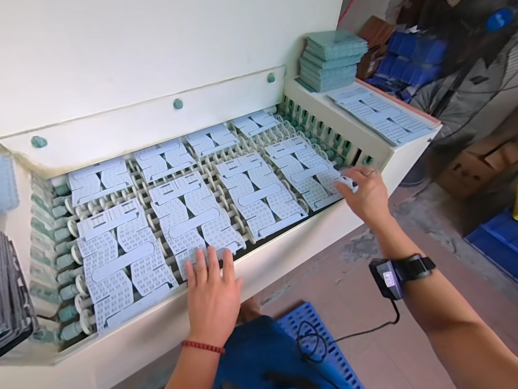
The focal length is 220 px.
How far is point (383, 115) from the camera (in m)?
0.597
